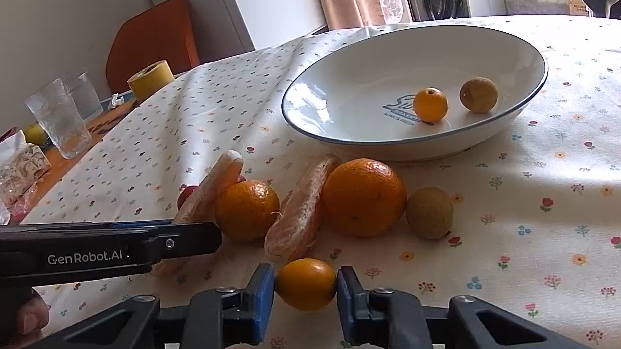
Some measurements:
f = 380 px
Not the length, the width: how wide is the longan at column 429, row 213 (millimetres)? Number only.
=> 25
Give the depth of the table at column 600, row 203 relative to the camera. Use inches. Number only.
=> 6.0
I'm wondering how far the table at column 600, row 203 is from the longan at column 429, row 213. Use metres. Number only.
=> 0.097
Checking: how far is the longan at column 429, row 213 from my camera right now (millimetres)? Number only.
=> 178
